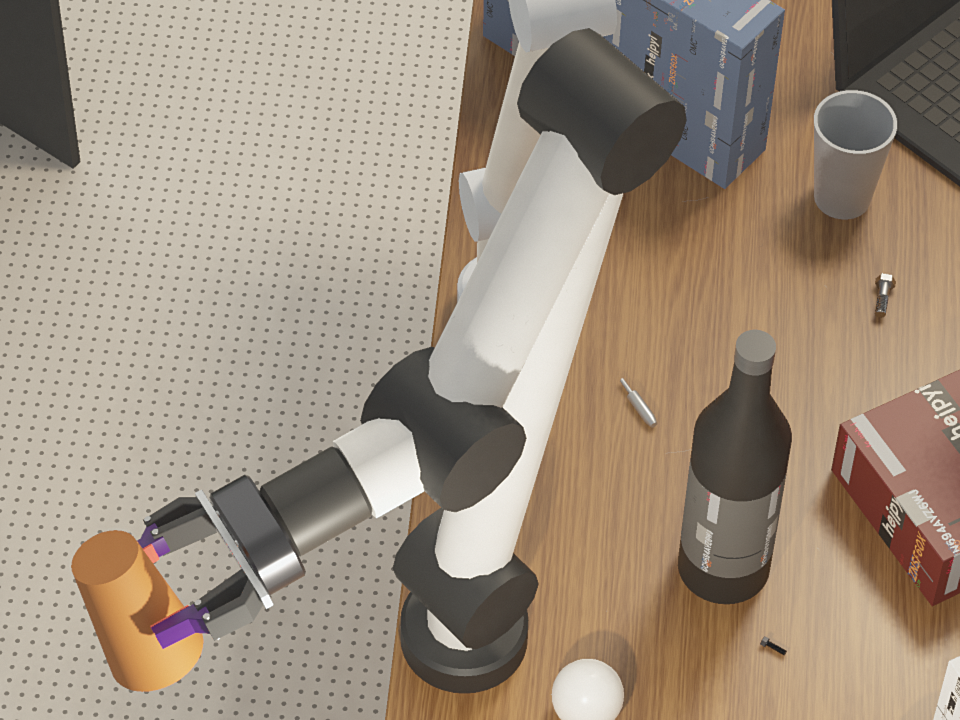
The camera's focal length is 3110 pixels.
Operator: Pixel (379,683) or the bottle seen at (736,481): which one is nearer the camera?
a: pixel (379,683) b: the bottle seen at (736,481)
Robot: b: the bottle seen at (736,481)
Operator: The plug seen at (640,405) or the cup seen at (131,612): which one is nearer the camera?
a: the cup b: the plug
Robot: a: the cup
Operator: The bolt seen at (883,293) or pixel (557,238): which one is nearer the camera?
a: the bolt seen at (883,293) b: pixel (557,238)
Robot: b: pixel (557,238)
